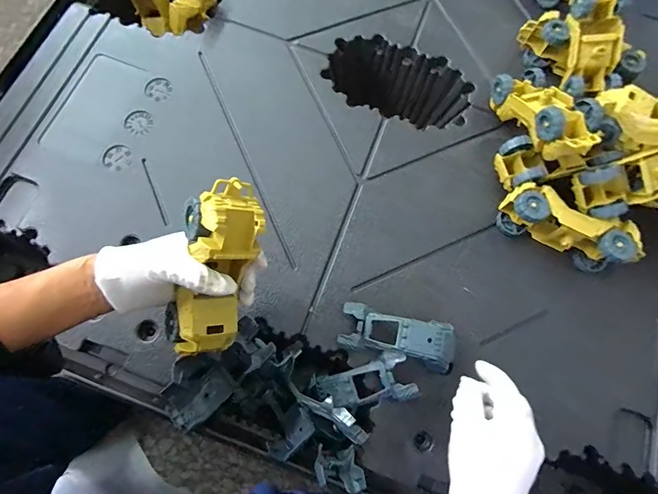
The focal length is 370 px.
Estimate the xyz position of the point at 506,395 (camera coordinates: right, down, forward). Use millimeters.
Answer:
(170, 142, 354)

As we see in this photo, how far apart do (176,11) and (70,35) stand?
163 mm

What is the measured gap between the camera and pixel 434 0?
0.611 meters

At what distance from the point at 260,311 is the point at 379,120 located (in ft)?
1.051

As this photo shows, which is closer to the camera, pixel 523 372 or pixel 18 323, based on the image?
pixel 18 323

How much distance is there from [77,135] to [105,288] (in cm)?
33.3

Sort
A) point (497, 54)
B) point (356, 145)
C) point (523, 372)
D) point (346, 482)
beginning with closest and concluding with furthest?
point (346, 482) → point (523, 372) → point (356, 145) → point (497, 54)

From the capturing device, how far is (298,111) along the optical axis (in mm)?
545

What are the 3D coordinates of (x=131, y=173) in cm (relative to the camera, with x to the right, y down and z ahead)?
(-27.7, -10.3, 52.0)

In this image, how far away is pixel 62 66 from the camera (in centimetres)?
55.7

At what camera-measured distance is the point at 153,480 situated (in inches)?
17.15

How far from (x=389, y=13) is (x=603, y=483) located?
30.24 inches

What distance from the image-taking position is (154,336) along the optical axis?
462 millimetres

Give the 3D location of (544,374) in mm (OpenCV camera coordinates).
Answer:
(272, 161, 469)

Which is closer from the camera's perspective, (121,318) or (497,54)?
(121,318)

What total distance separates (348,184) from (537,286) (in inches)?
11.26

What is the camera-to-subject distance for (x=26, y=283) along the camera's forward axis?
312 mm

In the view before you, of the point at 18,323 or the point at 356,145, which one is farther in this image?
the point at 356,145

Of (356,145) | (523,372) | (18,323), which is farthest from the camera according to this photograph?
(356,145)

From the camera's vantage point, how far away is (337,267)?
1.588 feet

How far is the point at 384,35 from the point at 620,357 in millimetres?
561

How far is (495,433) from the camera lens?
327 mm

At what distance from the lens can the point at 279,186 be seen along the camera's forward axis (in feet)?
1.700
